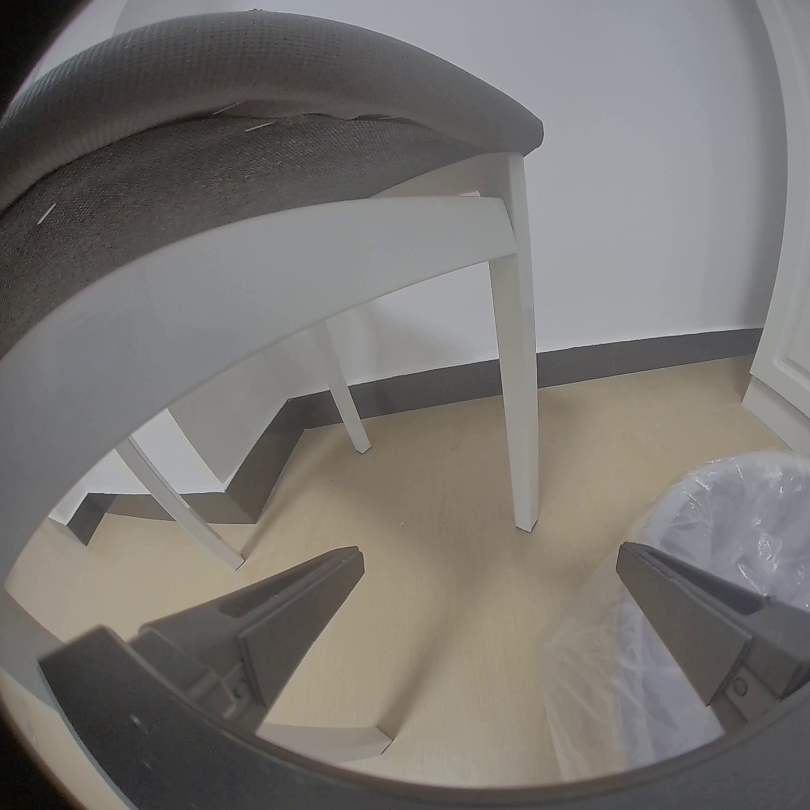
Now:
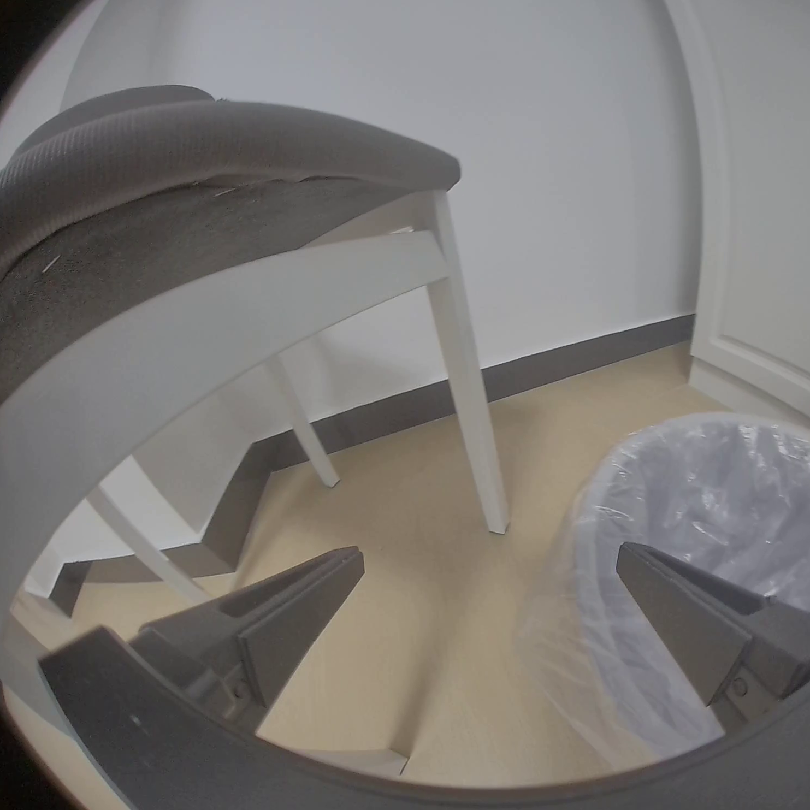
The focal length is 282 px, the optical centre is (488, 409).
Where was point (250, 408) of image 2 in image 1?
[291, 364]
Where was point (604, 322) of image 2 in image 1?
[665, 322]
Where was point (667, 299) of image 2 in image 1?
[733, 308]
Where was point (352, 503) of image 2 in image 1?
[381, 473]
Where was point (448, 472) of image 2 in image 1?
[482, 456]
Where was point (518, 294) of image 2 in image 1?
[580, 280]
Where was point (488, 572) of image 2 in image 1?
[507, 568]
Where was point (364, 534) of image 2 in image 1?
[387, 508]
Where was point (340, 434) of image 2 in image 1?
[378, 400]
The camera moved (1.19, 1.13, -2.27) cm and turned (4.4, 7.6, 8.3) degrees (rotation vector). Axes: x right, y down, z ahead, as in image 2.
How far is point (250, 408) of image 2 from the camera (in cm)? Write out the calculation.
In image 1: (291, 364)
Lens distortion: too large to triangulate
Depth ≈ 50.1 cm
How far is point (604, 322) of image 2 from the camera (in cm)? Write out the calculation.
In image 1: (665, 322)
Lens distortion: too large to triangulate
Depth ≈ 69.9 cm
